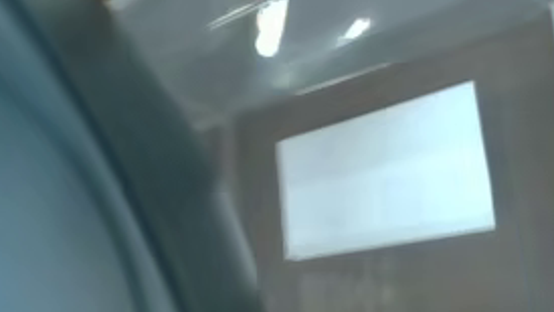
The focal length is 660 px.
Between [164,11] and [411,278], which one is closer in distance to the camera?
[411,278]

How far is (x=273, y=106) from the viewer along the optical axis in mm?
408

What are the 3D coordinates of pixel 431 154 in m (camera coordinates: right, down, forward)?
(0.077, 0.000, 0.332)

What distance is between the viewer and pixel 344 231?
36.0 centimetres

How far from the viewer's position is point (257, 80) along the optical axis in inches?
16.53

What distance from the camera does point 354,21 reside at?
1.234ft

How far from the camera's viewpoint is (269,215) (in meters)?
0.397

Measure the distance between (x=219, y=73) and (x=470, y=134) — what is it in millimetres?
186

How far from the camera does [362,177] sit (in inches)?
14.05

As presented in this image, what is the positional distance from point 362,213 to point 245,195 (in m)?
0.090

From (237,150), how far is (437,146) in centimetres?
14.1

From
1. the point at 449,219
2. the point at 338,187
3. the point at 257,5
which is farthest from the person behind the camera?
the point at 257,5

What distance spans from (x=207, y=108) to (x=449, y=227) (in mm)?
195

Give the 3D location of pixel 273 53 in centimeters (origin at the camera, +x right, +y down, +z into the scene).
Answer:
(-0.2, -6.4, 41.4)

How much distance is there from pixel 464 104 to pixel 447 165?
0.101 feet

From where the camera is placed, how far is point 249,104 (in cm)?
42.1

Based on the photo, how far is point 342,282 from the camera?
1.166ft

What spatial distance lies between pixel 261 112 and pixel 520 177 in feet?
0.552

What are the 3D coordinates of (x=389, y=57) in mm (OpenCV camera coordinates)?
(60, -53, 358)

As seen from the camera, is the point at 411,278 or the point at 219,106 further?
the point at 219,106

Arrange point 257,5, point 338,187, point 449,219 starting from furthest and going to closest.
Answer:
point 257,5
point 338,187
point 449,219

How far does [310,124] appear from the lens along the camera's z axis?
0.386 meters
